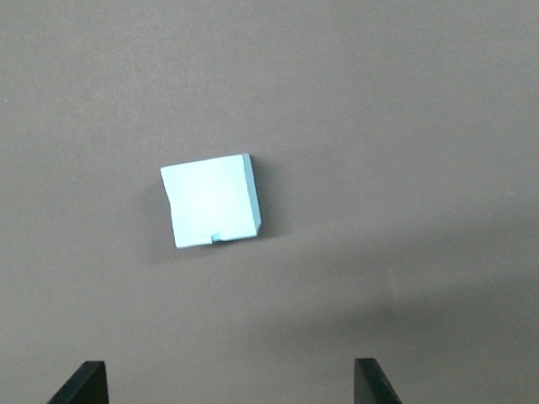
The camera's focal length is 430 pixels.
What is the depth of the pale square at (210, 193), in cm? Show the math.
Physical size ≈ 5.9 cm
Edge pixels: (205, 160), (218, 241)
Size in pixels = √((218 - 205)² + (241 - 160)²) = 82 px
Depth = focal length × physical size / size in pixels = 430 × 5.9 / 82 = 30.9 cm
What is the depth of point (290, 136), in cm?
34.9
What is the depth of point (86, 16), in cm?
34.2
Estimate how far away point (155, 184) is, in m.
0.361
